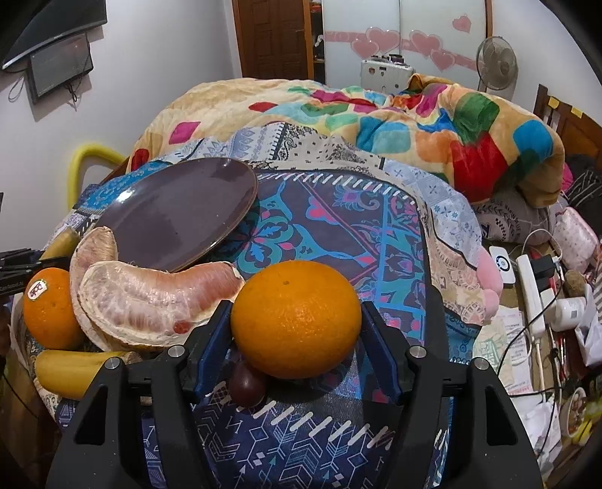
[request] Depth of the spot at (x=313, y=300) from the viewer?
Options: 0.091 meters | 0.186 meters | 0.045 meters
[reply] 0.091 meters
[request] Depth of the spot at (x=252, y=89) from the viewer?
Options: 1.574 meters | 0.706 meters | 1.054 meters
[reply] 0.706 meters
[request] Depth of the spot at (x=196, y=90) from the viewer?
Options: 0.630 meters | 0.989 meters
[reply] 0.630 meters
